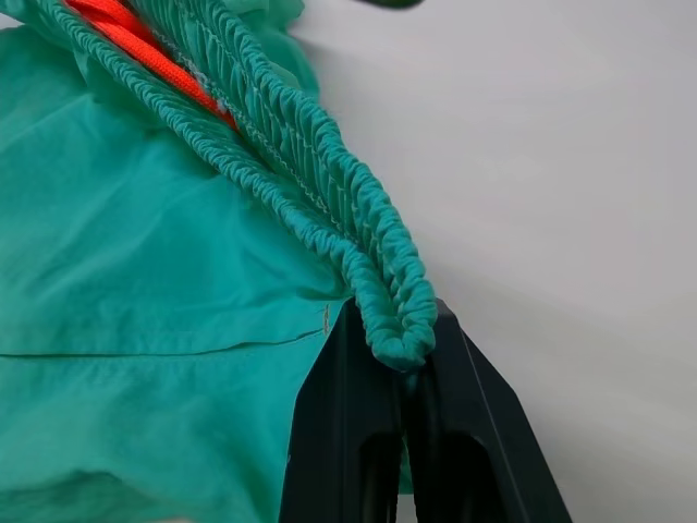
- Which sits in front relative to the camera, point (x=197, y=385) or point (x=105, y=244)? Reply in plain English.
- Point (x=197, y=385) is closer.
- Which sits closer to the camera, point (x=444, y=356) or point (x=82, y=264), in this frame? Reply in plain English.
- Point (x=444, y=356), it seems.
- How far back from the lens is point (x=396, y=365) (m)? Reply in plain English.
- Somewhere near 0.065m.
